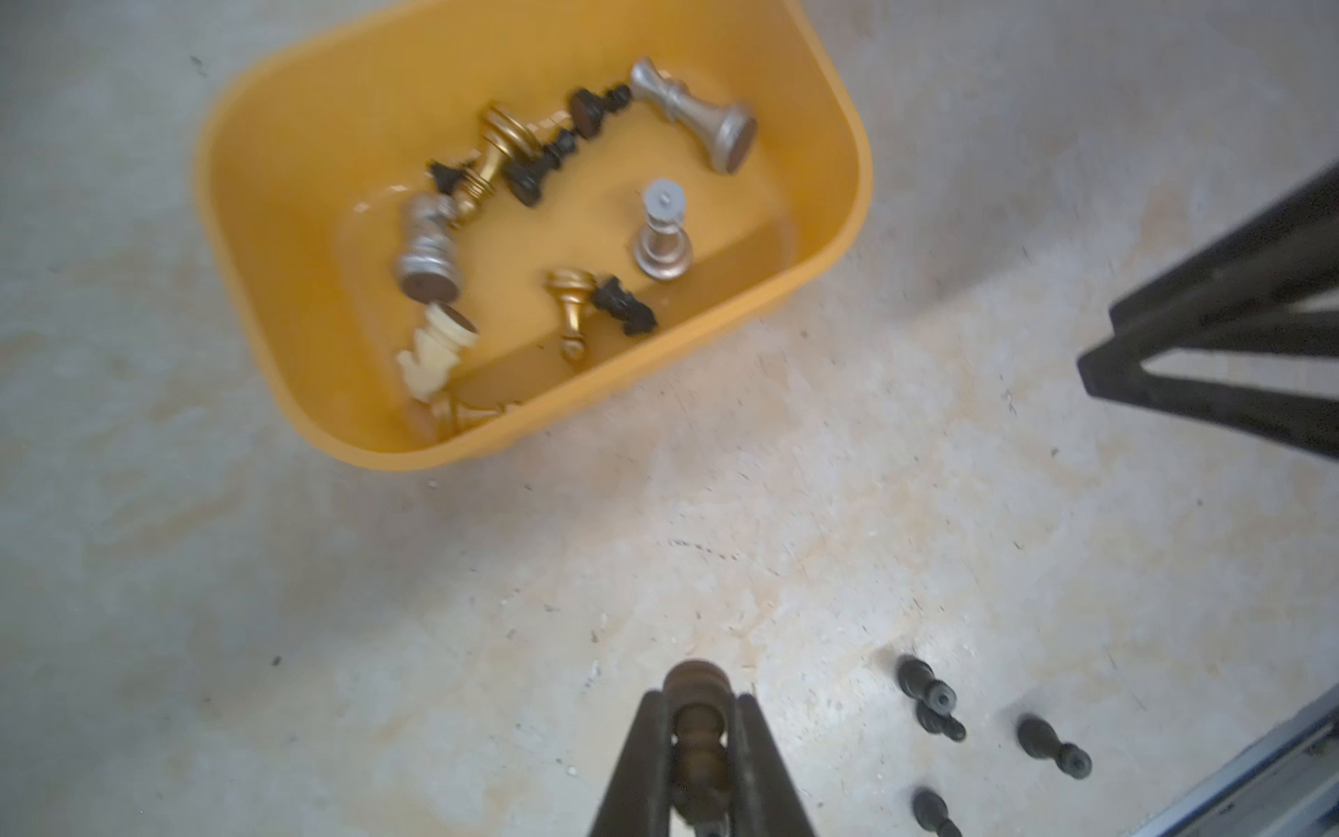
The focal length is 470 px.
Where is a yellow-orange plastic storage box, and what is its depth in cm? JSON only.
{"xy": [328, 129], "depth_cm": 20.6}
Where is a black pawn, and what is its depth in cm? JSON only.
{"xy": [588, 106], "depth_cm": 23.6}
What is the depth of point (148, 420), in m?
0.22
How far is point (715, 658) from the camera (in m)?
0.22
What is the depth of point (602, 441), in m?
0.23
